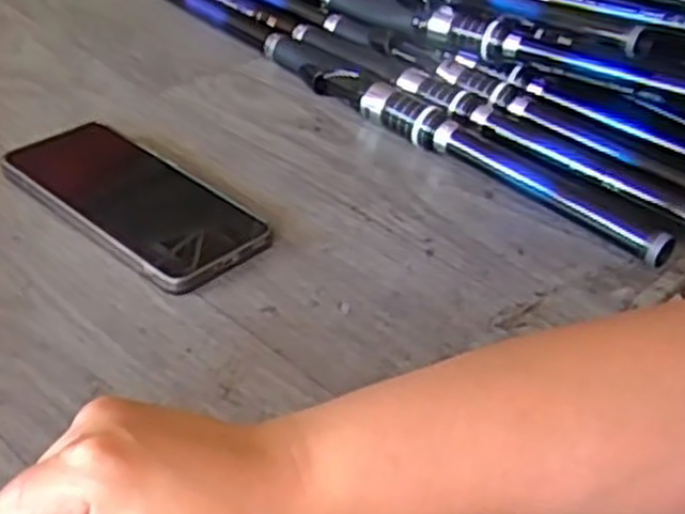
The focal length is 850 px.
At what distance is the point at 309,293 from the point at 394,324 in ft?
0.156

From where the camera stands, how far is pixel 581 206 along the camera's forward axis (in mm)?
511

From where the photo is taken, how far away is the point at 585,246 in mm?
504

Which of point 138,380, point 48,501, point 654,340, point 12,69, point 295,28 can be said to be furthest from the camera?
point 295,28

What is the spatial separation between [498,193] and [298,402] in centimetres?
22.5

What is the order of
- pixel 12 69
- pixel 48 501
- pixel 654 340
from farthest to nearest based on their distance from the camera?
pixel 12 69 → pixel 654 340 → pixel 48 501

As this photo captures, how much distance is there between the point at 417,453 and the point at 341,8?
479 mm

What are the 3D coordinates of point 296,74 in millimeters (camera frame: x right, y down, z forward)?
(-35, -135, 642)

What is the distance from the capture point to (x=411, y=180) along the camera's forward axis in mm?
553

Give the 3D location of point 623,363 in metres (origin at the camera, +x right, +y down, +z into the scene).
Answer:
(0.108, 0.042, 0.332)

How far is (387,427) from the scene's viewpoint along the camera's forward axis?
0.305 metres

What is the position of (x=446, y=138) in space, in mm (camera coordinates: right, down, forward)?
(66, -76, 563)

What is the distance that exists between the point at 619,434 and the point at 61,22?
55.9cm

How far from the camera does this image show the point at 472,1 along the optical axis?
641mm

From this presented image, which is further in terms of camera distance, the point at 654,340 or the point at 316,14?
the point at 316,14

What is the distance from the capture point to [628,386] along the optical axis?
0.326m

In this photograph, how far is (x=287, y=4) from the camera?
2.353 ft

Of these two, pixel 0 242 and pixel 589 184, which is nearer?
pixel 0 242

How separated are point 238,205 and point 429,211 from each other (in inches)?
4.56

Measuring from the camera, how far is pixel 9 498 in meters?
0.266

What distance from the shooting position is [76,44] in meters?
0.659

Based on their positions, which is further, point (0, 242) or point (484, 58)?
point (484, 58)

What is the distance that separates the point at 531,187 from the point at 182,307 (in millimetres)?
233
